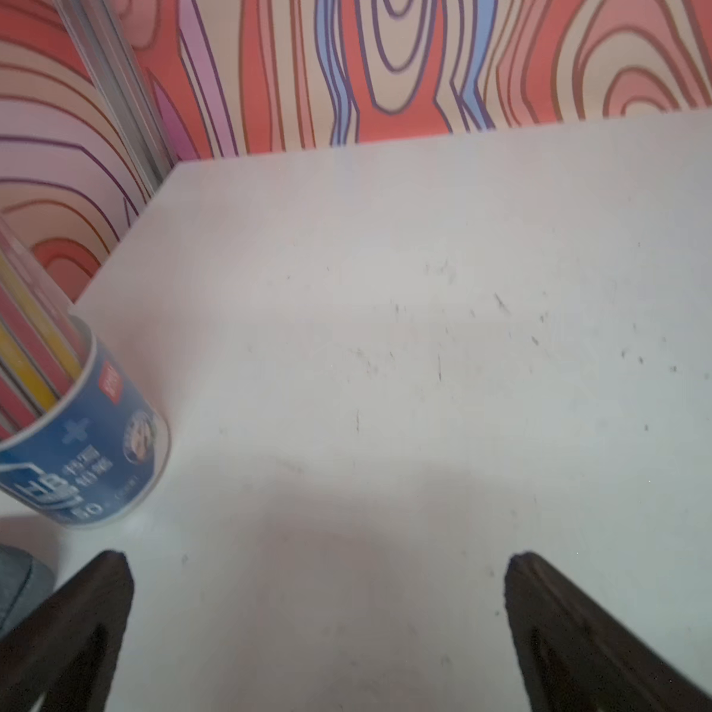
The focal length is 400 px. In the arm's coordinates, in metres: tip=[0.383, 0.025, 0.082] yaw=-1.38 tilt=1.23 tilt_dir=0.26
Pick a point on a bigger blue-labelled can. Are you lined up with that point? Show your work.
Bigger blue-labelled can: at (78, 466)
Spot straight below the gripper: (350, 636)
Gap right in the image ~ -0.101 m
Gap up in the image ~ 0.050 m
Image right, in the arm's axes = (cos(yaw), sin(yaw)) = (cos(-1.38), sin(-1.38)) = (0.190, -0.982)
Image up, in the arm's axes = (-sin(yaw), cos(yaw)) = (0.982, 0.190)
Move = gap right * image right + gap up * image up = -0.101 * (0.190, -0.982) + 0.050 * (0.982, 0.190) = (0.030, 0.109) m
New position = tip + move = (0.383, 0.025) + (0.030, 0.109) = (0.413, 0.134) m
Length of the move = sqrt(0.030**2 + 0.109**2) = 0.113 m
Lined up (within 0.02 m)? 0.113 >= 0.02, so no
